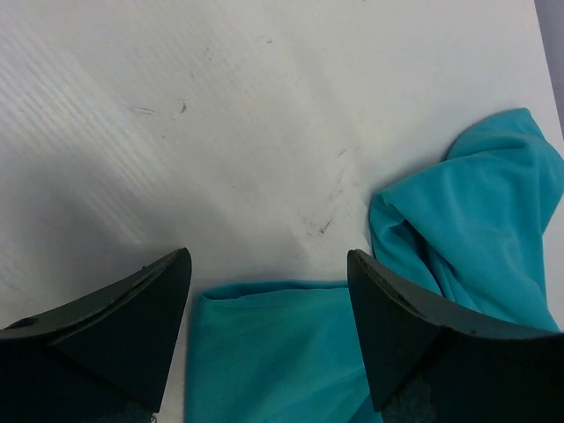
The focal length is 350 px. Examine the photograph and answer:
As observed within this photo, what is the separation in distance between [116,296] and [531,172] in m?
0.236

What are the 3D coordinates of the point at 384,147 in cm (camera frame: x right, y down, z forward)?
(6.3, -4.1, 21.0)

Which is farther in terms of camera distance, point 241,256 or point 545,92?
point 545,92

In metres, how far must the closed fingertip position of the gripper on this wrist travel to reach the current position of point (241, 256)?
0.022

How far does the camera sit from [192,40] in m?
0.143

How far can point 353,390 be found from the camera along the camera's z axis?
20.0cm

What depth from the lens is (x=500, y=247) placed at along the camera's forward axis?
20.0 cm

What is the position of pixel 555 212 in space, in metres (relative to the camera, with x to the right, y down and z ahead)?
(0.283, -0.003, 0.352)

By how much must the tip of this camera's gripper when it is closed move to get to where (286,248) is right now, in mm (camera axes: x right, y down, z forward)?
(8, 0, 31)

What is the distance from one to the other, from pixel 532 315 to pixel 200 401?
0.192 metres

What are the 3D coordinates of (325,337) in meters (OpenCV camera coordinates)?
(0.025, 0.068, 0.191)

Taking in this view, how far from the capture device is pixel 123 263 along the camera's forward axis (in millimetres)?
139

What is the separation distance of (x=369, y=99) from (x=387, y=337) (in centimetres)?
14.7

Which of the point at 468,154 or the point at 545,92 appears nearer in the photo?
the point at 468,154

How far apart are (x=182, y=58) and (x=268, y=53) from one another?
42 mm

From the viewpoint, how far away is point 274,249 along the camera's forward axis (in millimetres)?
176

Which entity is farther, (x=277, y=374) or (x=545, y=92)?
(x=545, y=92)

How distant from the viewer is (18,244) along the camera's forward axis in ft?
0.393

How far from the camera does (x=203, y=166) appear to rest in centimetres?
15.2

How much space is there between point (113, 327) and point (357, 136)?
15.9 cm

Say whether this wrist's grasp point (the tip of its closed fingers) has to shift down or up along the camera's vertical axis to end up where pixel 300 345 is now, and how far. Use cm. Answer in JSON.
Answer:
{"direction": "down", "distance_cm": 5.2}

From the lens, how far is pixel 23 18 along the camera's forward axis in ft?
0.373

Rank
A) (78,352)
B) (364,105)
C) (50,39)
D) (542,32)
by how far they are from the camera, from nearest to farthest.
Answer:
(78,352), (50,39), (364,105), (542,32)

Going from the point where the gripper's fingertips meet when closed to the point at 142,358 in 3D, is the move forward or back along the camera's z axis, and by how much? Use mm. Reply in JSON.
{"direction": "back", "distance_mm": 50}

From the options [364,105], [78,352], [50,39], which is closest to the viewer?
[78,352]

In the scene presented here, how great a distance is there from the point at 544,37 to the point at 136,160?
1.218ft

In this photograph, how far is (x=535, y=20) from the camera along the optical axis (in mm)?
288
